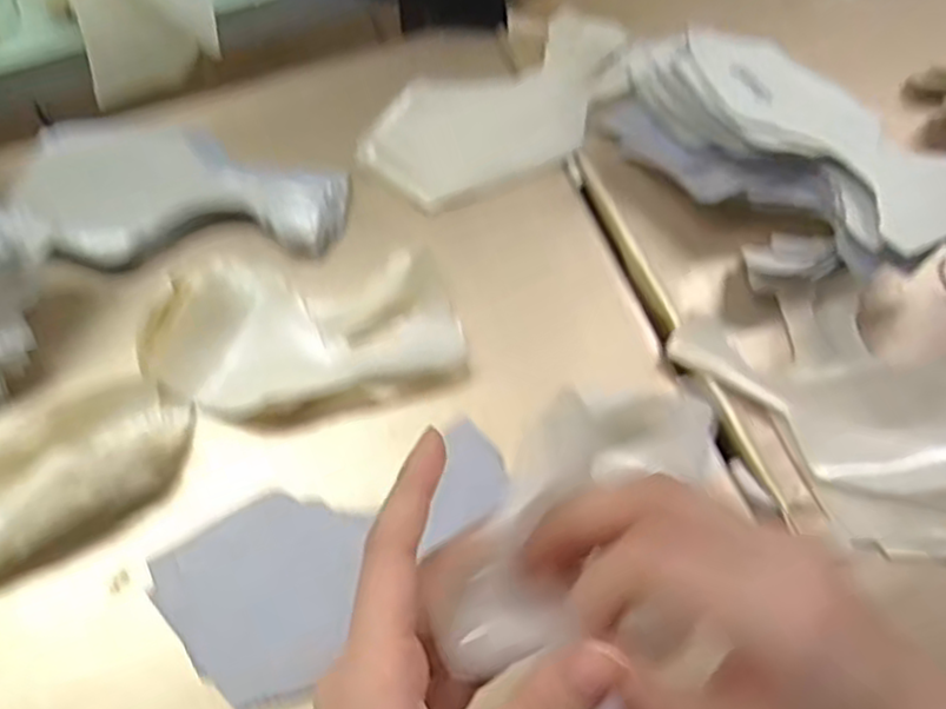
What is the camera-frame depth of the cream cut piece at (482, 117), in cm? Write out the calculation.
Edges: (359, 162), (627, 33)
Real span parallel to the image plane ≈ 19.2 cm
Apparent span = √((627 - 359)² + (162 - 33)²) = 297 px
Focal length ≈ 860 px
Distance = focal length × real span / apparent span = 860 × 19.2 / 297 = 55.6 cm
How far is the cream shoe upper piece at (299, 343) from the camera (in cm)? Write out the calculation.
Edges: (136, 343), (464, 332)
Real span parallel to the image plane ≈ 18.4 cm
Apparent span = √((464 - 136)² + (343 - 332)²) = 328 px
Distance = focal length × real span / apparent span = 860 × 18.4 / 328 = 48.2 cm
